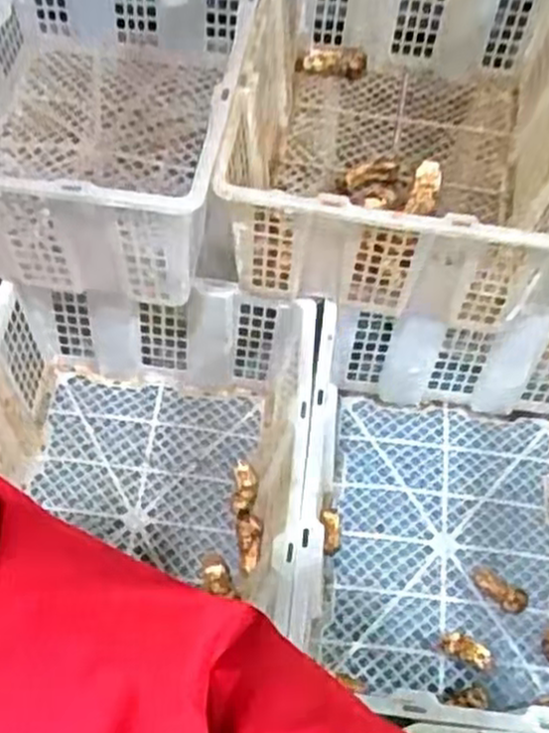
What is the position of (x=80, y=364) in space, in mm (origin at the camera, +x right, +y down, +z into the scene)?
(-248, 1, 1007)

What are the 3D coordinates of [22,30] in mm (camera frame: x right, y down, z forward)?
(-344, -443, 1146)

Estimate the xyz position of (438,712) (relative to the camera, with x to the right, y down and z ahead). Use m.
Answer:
(0.142, 0.299, 0.643)

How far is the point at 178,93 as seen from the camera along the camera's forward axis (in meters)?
1.05

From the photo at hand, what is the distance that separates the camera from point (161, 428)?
95.9 centimetres

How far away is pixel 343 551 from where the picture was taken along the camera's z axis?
2.885ft

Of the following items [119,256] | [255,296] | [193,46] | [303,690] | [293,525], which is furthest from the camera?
[193,46]

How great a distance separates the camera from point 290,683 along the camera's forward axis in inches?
11.60

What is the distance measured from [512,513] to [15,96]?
817 mm

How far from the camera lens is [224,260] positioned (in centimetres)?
112.3

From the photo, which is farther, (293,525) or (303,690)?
(293,525)

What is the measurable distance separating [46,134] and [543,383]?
26.76 inches

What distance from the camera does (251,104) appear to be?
0.83 meters

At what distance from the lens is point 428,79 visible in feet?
3.55

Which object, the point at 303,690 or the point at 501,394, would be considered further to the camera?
the point at 501,394

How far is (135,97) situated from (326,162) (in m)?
0.25

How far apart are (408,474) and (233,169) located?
39.6 centimetres

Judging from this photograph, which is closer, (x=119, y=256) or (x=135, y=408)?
(x=119, y=256)

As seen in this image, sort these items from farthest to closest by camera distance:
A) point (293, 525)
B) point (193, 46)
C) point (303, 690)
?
point (193, 46), point (293, 525), point (303, 690)

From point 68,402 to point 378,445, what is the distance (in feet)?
1.27

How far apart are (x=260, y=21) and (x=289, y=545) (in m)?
0.55

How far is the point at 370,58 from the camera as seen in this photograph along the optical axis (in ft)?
3.54

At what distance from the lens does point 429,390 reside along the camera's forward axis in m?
0.99
